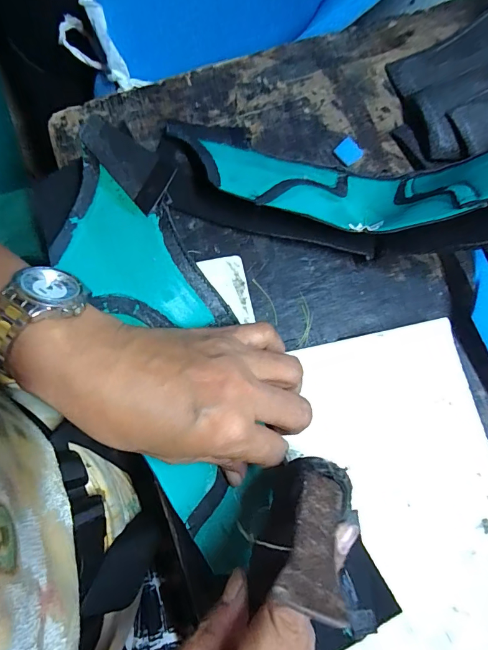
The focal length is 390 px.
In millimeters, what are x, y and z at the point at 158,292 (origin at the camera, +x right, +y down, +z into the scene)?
(-50, -19, 228)

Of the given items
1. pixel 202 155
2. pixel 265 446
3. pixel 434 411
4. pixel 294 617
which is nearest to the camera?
pixel 294 617

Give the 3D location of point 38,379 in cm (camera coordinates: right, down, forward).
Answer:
(-9.5, 2.5, 17.8)

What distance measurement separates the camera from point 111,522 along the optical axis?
11.17 inches

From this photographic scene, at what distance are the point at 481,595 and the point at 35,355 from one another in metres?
0.290

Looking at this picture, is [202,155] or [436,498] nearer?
[436,498]

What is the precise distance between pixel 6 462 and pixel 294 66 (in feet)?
1.254

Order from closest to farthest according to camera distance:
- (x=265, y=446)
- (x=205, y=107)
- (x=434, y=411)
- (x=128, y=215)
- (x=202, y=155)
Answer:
(x=265, y=446) → (x=128, y=215) → (x=434, y=411) → (x=202, y=155) → (x=205, y=107)

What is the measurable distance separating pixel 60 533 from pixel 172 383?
0.125 m

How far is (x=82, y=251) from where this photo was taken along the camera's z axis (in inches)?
9.27

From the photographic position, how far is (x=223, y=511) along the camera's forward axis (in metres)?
0.238

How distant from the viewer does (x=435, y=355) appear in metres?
0.271

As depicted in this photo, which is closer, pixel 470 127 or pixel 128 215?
pixel 128 215

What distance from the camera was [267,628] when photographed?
0.509 feet

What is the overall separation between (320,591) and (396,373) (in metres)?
0.169

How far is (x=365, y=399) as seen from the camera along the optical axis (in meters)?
0.269

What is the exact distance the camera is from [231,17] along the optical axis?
411mm

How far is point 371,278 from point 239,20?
12.78 inches

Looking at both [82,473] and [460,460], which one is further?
[82,473]

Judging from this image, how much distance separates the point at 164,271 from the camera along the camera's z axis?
0.752 ft

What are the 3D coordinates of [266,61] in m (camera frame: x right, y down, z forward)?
(0.020, -0.241, 0.354)

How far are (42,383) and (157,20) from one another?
41.8cm

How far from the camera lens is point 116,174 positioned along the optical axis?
0.776ft
